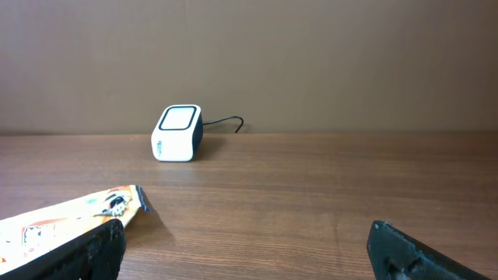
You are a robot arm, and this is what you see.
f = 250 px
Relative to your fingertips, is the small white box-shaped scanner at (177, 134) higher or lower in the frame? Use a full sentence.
The small white box-shaped scanner at (177, 134) is higher in the frame.
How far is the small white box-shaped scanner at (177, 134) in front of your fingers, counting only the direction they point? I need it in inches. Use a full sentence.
In the gripper's forward direction, the gap from the tips to the small white box-shaped scanner at (177, 134) measures 15.6 in.
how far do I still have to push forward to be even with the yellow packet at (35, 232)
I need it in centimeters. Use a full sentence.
Looking down the gripper's axis, the fingertips are behind the yellow packet at (35, 232) by 17.2 cm.
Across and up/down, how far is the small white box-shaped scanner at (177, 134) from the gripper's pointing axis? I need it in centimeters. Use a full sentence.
The alignment correction needed for the small white box-shaped scanner at (177, 134) in gripper coordinates is 14.4 cm to the left and 13.3 cm down.
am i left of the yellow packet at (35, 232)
no
